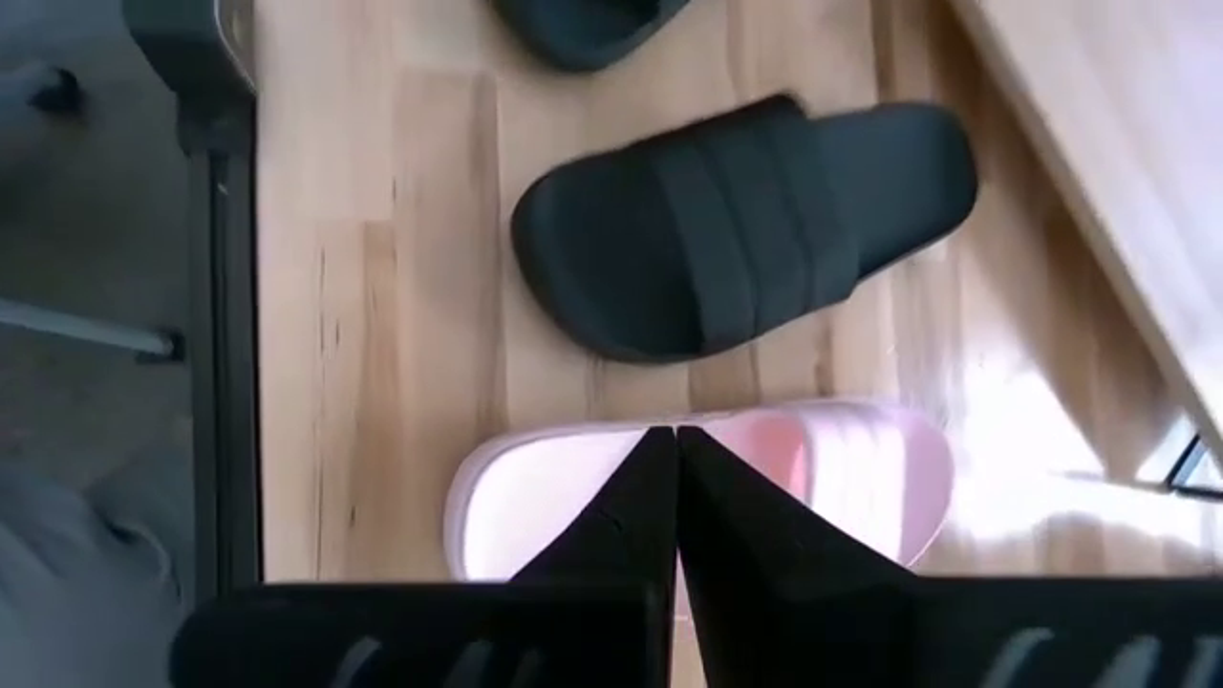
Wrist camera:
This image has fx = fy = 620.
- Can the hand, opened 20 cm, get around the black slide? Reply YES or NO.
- YES
